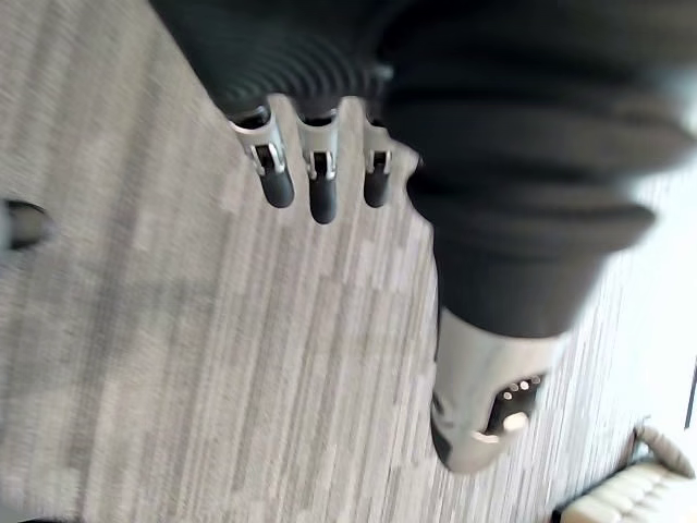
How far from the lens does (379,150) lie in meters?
0.148

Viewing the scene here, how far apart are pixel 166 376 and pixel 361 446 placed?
52.0 cm

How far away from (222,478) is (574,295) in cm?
76.7

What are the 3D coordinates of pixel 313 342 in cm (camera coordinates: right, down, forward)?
(-10.2, 16.2, 74.5)

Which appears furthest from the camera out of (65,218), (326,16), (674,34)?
(65,218)

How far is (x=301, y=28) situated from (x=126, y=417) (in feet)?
2.163

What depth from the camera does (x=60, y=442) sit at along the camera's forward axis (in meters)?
0.484

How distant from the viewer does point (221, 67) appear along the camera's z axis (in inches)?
2.98

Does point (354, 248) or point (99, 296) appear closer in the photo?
point (99, 296)

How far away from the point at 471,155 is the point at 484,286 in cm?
2.6

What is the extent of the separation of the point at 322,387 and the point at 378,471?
32.6 cm

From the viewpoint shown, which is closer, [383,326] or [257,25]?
[257,25]

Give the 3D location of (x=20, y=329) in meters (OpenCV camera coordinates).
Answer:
(-0.468, 0.081, 0.452)

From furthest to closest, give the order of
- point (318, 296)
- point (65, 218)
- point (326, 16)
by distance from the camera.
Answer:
point (318, 296), point (65, 218), point (326, 16)

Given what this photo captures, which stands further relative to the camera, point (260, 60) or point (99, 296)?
point (99, 296)

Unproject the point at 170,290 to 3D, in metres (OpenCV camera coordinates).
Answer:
(-0.318, 0.033, 0.560)

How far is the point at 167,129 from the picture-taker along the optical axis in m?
0.541

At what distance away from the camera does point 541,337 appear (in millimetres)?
70

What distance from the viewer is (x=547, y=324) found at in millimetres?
66

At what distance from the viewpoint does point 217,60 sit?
0.242 feet

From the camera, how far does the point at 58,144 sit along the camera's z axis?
464 millimetres

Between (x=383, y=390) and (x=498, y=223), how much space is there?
88.8 cm

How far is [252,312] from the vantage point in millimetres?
650
